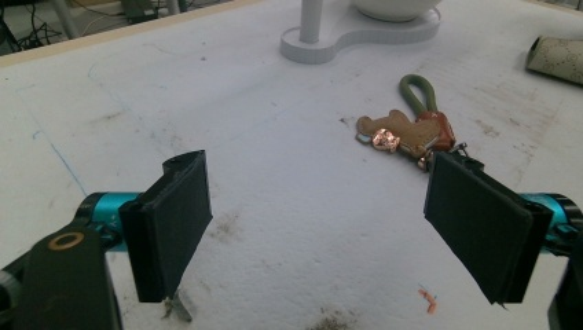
the surface at <349, 149> to the keychain located at <409, 131> dist (m):
0.04
the surface at <519, 249> to the surface at <25, 238> dist (m):
0.20
the surface at <371, 217> to the surface at <288, 162> dist (m):
0.06
the surface at <85, 74> to the surface at <503, 142> dist (m):
0.35
further back: the surface at <371, 217> or the surface at <519, 249>:
surface at <371, 217>
the keychain located at <409, 131> depth (from camera) (m):
0.21
